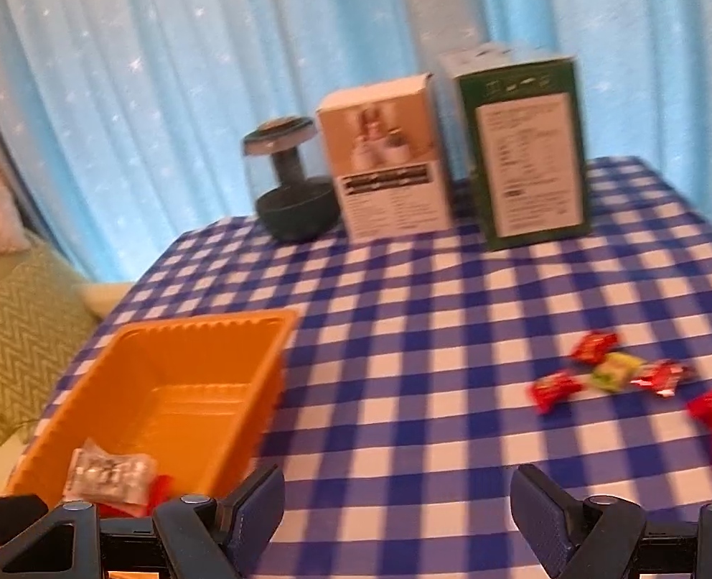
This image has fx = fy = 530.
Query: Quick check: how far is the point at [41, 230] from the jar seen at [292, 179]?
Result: 110.2 cm
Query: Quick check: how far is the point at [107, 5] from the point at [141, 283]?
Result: 66.8 cm
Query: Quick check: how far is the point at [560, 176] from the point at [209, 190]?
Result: 85.4 cm
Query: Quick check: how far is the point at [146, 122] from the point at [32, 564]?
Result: 119.2 cm
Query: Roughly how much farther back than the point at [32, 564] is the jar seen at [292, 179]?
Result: 67.8 cm
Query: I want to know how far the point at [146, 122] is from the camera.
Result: 110.0 cm
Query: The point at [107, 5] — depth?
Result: 95.9 cm
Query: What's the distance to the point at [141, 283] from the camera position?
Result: 79.2 cm
